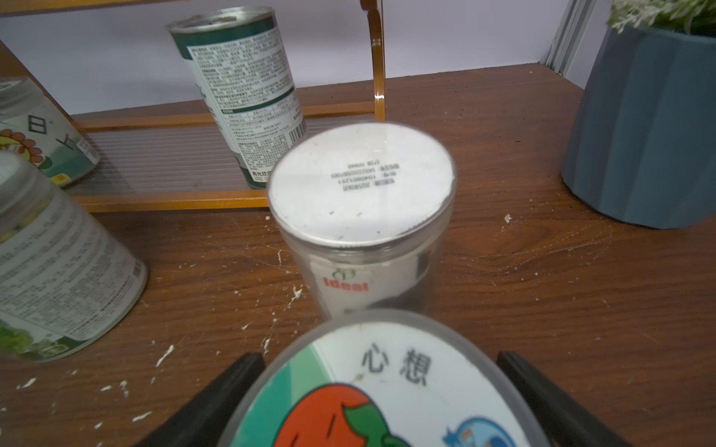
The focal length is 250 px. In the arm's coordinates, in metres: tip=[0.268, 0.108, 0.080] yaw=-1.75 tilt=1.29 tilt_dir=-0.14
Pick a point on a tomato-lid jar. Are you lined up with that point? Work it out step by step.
Tomato-lid jar: at (388, 395)
Spot straight below the gripper: (370, 368)
Offset right in the picture ≈ 0.008 m
Offset up in the picture ≈ -0.015 m
Picture right, in the arm's axes = (cos(yaw), sin(yaw)) = (cos(-1.75), sin(-1.75)) = (-0.178, -0.984)
Picture up, in the arm's axes = (-sin(yaw), cos(yaw)) = (0.984, -0.178)
Move = offset right * picture right + offset up * picture up = 0.008 * (-0.178, -0.984) + (-0.015) * (0.984, -0.178) = (-0.016, -0.005) m
Target = tip + move = (0.268, 0.108) + (-0.016, -0.005) = (0.252, 0.103) m
Length of the move = sqrt((-0.016)^2 + (-0.005)^2) = 0.017 m
Lined up (within 0.02 m)? 0.017 < 0.02, so yes
